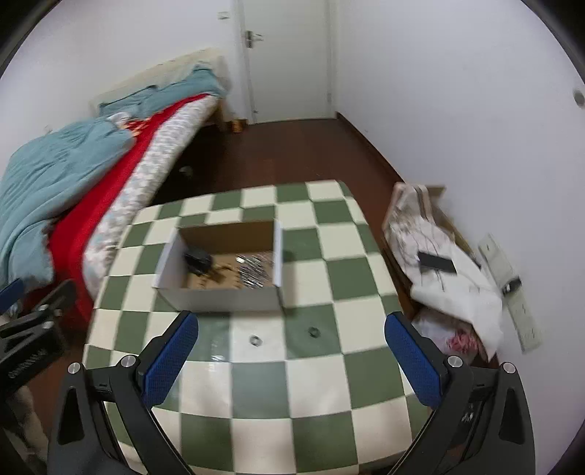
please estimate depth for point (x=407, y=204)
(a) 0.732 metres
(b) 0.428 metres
(a)
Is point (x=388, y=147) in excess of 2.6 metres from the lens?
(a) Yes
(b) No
(b)
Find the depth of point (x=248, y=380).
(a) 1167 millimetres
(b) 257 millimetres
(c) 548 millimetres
(b)
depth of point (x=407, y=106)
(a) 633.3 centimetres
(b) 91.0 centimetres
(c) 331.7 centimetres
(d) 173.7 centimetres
(b)
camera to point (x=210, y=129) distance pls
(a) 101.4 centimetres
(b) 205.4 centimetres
(b)
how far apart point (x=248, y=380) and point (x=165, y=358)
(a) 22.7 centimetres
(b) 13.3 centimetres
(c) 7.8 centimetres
(a)
